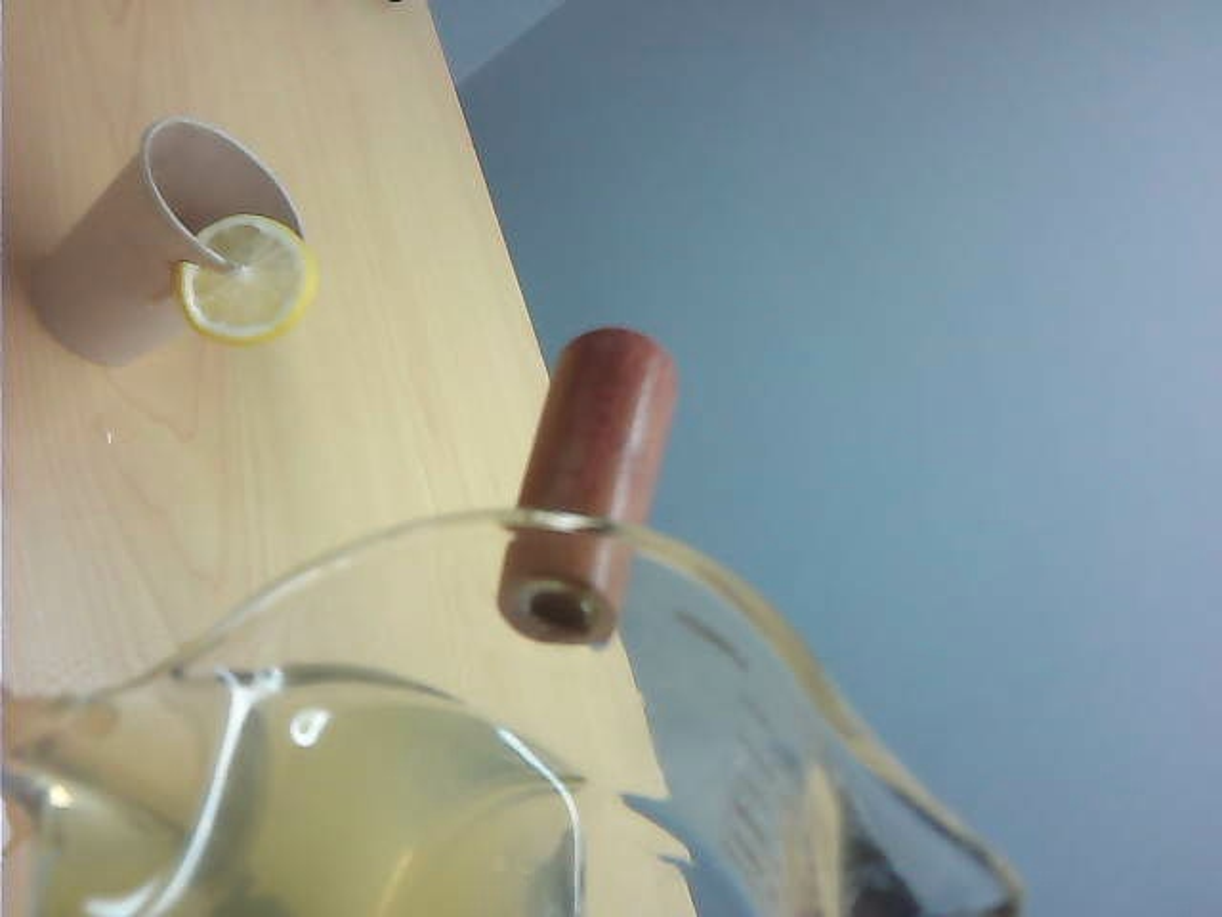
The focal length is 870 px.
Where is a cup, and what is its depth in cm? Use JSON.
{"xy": [104, 287], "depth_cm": 34.3}
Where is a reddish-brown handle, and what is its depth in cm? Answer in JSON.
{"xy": [604, 425], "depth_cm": 11.0}
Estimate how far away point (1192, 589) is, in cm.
135.5
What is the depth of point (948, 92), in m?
1.687
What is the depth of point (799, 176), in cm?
184.6
